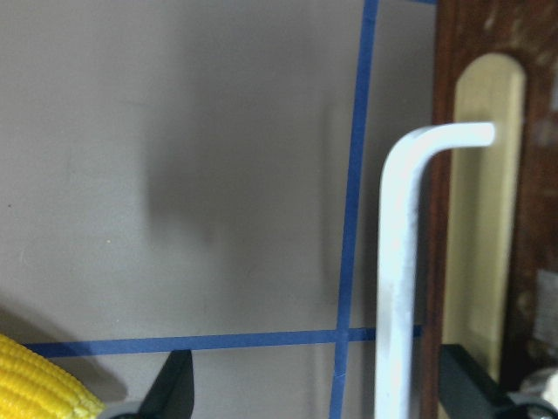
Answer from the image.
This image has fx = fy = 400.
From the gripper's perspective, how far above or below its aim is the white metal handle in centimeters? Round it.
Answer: 8 centimeters up
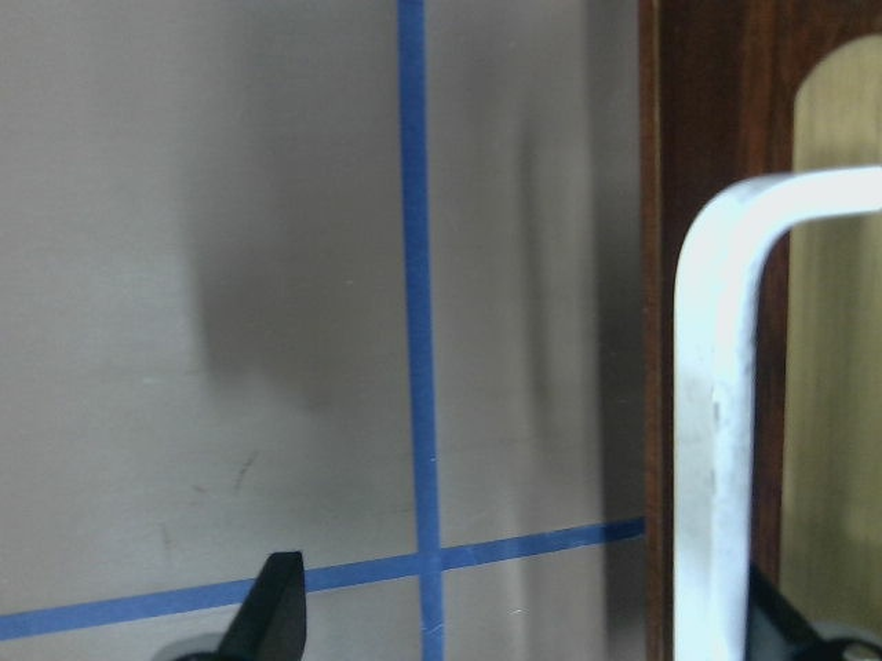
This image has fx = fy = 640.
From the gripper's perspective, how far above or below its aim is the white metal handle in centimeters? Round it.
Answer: 8 centimeters up
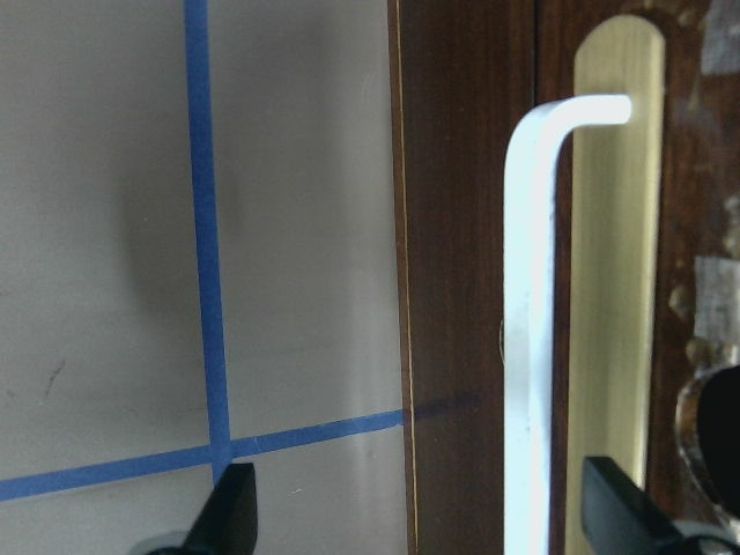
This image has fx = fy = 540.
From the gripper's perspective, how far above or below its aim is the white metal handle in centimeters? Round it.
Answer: 9 centimeters up
